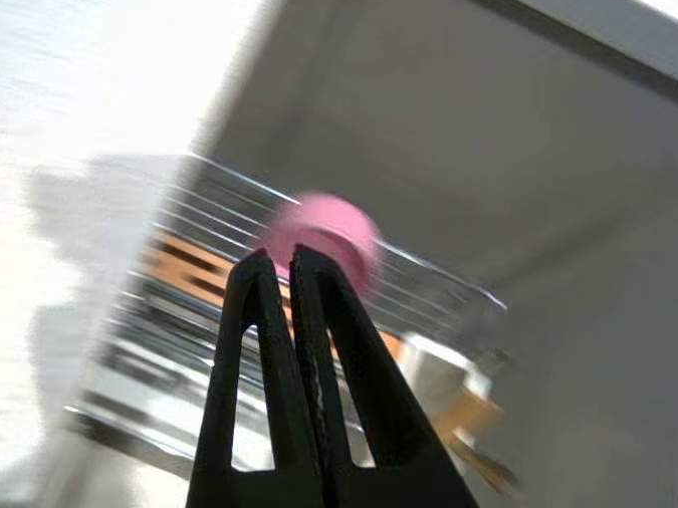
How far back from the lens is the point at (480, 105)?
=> 60.6 cm
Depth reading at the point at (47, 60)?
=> 30.0 cm
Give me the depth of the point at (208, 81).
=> 32.5 cm
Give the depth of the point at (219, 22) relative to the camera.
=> 34.0 cm
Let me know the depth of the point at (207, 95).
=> 32.2 cm
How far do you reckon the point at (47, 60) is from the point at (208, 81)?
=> 7.8 cm
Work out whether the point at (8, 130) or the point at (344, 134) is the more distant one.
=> The point at (344, 134)
